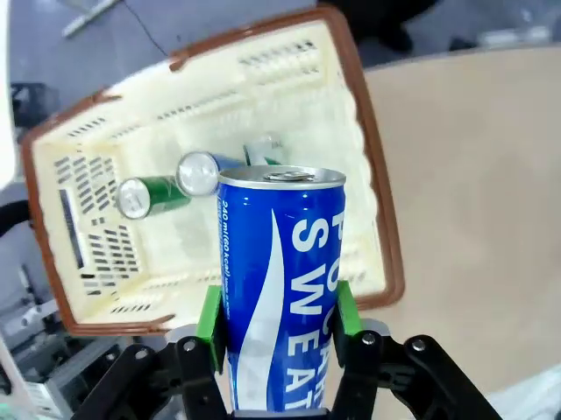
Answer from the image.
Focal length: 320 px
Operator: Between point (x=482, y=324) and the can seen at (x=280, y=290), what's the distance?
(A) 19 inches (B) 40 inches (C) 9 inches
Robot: (A)
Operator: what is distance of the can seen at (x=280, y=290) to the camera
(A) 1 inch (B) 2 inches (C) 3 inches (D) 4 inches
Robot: (D)
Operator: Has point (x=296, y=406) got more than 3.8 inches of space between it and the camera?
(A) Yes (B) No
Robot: (A)
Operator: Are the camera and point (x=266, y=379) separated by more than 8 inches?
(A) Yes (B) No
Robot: (B)
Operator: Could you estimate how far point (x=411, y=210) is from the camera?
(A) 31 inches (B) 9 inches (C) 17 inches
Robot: (C)
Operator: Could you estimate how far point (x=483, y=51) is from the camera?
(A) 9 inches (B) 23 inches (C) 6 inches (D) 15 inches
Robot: (D)
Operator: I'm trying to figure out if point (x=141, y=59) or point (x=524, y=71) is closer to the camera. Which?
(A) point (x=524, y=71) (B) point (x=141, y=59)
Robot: (A)
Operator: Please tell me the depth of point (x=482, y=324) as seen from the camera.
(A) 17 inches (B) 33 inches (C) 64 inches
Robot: (A)
